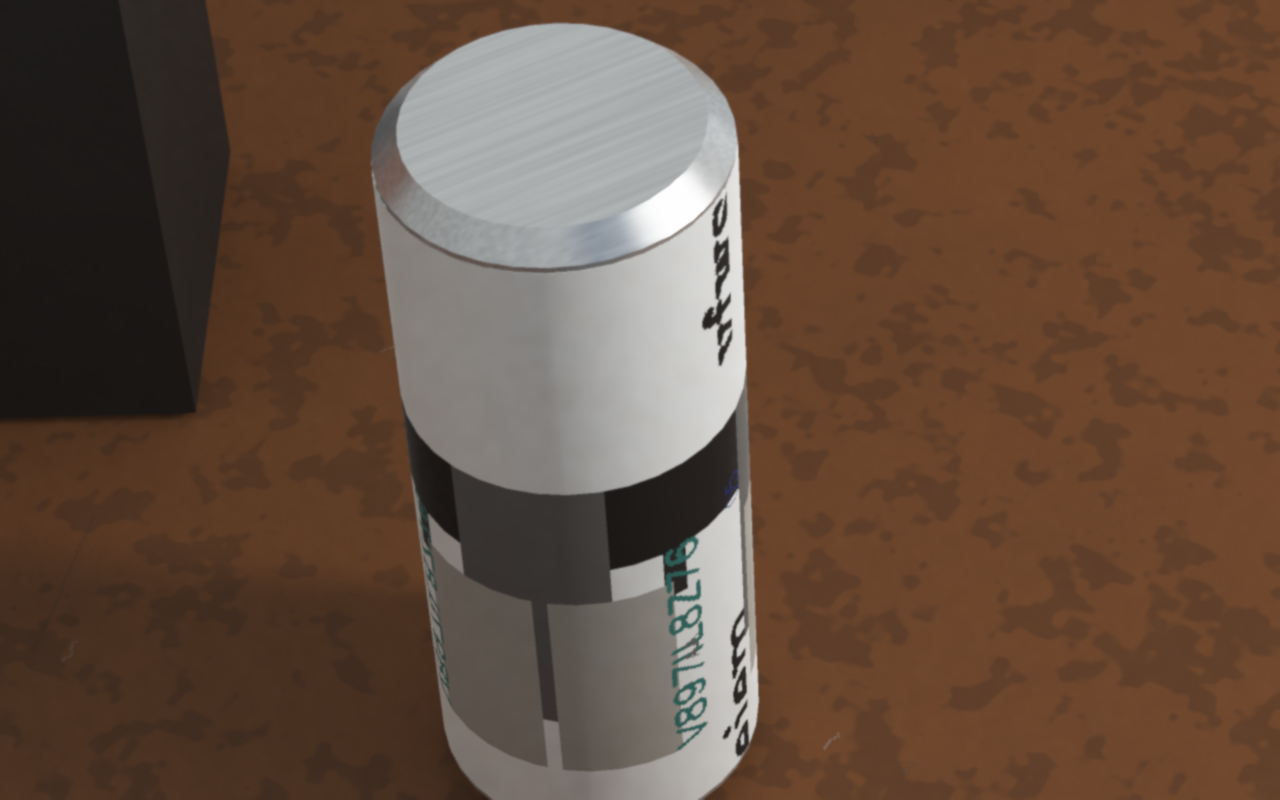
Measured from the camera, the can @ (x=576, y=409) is 53cm away.
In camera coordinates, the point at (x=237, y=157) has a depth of 73cm.
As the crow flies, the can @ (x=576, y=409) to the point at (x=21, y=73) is 14cm.
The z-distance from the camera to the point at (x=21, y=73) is 62cm.
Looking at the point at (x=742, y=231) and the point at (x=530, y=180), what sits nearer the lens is the point at (x=530, y=180).
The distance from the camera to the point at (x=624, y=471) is 54cm.
